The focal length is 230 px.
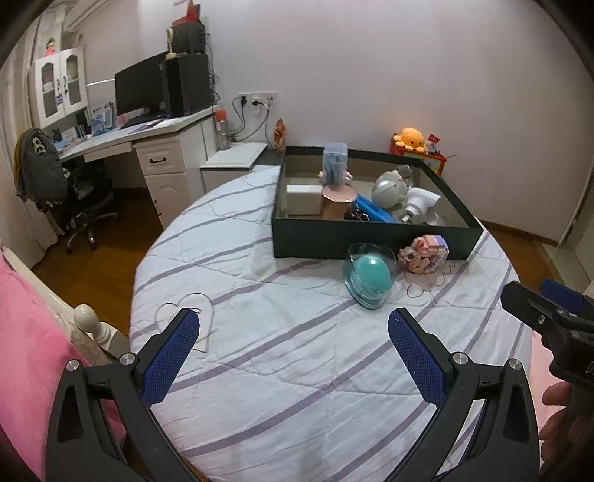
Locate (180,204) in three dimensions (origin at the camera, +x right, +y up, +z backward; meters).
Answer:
(-0.615, 0.217, -1.152)

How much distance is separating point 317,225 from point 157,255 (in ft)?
0.660

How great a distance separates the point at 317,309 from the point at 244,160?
3.680 feet

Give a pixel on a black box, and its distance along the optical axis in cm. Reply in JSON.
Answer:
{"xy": [322, 240], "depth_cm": 24.2}

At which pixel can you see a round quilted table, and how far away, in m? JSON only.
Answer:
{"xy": [297, 356], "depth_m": 0.174}

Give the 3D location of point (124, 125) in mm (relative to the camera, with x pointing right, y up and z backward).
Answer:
(-1195, 846, -1139)

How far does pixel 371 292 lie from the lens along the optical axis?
0.204 m

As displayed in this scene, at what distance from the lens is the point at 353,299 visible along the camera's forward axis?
0.720 ft

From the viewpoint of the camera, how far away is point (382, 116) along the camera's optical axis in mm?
1156

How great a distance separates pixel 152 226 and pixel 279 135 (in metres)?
1.088

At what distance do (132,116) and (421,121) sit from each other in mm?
2037

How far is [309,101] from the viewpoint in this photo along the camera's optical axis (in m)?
1.172

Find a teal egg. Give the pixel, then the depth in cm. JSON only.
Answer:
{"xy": [371, 276], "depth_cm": 21.2}

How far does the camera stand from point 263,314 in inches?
8.07

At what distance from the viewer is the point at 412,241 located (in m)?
0.238

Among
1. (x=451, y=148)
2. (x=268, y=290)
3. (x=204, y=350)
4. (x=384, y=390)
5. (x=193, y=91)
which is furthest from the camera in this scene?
(x=451, y=148)

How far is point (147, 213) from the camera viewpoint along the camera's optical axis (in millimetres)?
1565

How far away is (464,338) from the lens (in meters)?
0.171

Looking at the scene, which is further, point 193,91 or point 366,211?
point 193,91

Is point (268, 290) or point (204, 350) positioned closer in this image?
point (204, 350)
